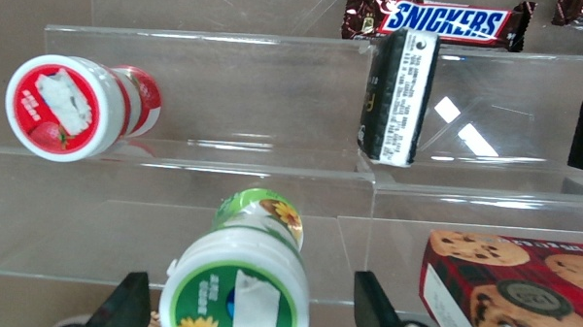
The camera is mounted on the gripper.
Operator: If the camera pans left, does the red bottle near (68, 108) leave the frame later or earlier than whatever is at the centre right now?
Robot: later
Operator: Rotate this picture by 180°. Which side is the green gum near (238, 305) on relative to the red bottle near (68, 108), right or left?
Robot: left
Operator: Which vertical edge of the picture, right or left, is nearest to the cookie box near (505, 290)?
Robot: right
